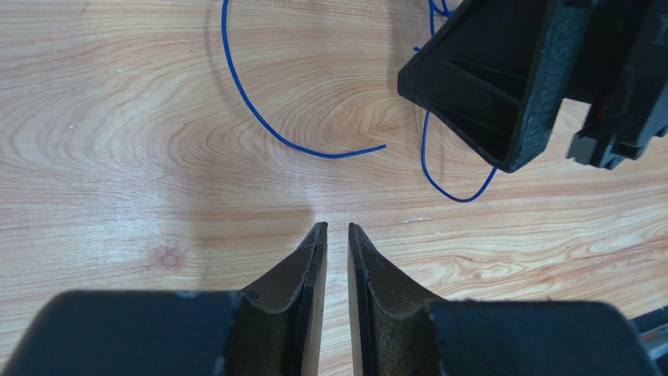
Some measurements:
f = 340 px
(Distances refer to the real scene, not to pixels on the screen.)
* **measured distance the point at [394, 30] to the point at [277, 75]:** 0.071 metres
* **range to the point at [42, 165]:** 0.130 metres
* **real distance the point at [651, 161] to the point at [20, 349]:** 0.404 metres
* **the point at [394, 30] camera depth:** 0.184 metres
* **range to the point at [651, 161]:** 0.294 metres
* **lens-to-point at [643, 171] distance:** 0.291 metres
